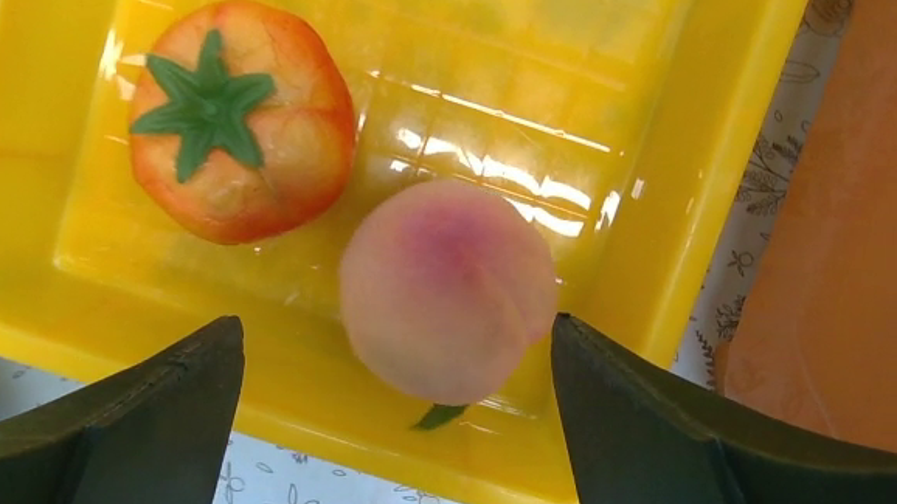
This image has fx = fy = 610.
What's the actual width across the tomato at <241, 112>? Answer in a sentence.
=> The true width of the tomato at <241, 112> is 69 mm.
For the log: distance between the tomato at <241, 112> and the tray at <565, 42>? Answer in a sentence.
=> The tomato at <241, 112> and the tray at <565, 42> are 134 mm apart.
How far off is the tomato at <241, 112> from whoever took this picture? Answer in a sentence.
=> From the look of it, the tomato at <241, 112> is 182 mm from the camera.
